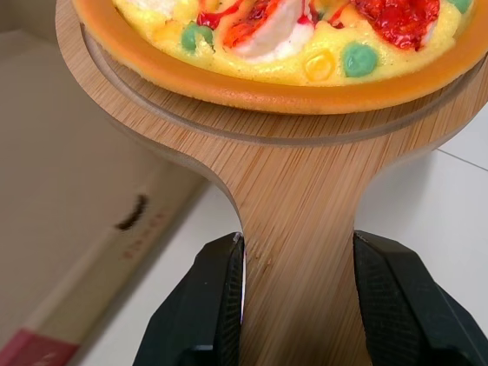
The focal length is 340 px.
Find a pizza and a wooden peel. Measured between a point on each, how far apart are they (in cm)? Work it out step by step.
Pizza: at (289, 43), depth ≈ 10.1 cm
Wooden peel: at (294, 191), depth ≈ 10.4 cm
Difference across the image ≈ 4.4 cm
Depth difference = 10.4 − 10.1 = 0.3 cm
Straight-line distance = √(difference across the image² + depth difference²) = √(4.4² + 0.3²) = 4.4 cm
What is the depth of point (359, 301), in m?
0.089
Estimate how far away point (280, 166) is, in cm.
10.7
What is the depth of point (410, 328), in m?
0.062
